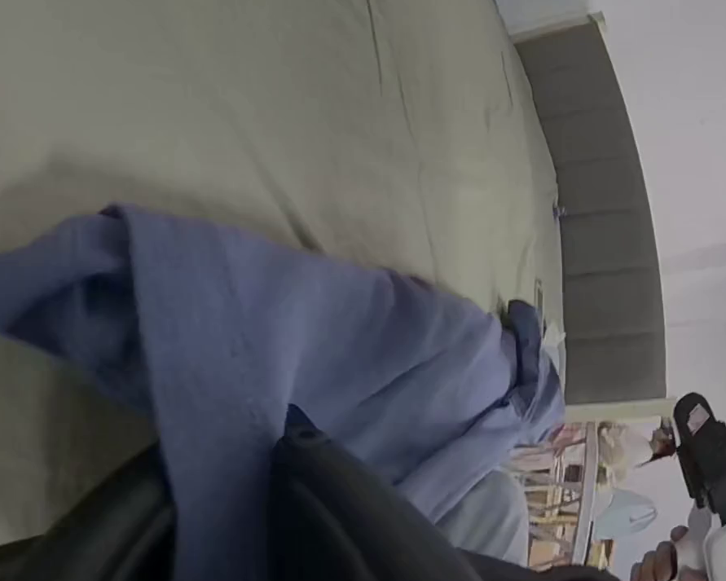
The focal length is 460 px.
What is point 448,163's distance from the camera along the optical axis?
37.1 centimetres

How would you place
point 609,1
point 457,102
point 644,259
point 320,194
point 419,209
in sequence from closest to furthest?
point 320,194, point 419,209, point 457,102, point 644,259, point 609,1

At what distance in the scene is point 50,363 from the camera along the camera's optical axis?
3.38 inches

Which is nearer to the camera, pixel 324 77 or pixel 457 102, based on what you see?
pixel 324 77

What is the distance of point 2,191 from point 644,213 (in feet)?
4.36

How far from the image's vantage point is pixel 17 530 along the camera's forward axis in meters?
0.07

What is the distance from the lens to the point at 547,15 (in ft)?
4.31

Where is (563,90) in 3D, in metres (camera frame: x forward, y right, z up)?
(1.248, 0.633, 0.564)

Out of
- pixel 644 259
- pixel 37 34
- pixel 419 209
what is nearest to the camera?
pixel 37 34

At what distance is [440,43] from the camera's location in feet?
1.32

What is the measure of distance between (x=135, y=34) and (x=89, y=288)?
73mm

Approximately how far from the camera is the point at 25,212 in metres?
0.08

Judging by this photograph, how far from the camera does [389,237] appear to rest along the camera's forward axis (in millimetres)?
249

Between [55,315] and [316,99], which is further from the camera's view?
[316,99]

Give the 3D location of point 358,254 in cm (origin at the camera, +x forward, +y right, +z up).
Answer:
(21.5, -0.2, 1.6)

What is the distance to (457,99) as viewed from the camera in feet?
1.41

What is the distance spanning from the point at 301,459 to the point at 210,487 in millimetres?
19

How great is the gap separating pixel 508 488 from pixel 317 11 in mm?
507

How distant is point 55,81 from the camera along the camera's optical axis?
0.08 metres

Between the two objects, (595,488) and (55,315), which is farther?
(595,488)

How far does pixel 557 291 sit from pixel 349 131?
1020mm

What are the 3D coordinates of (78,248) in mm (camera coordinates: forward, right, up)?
(80, -56, 7)

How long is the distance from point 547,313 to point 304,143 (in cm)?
94.2
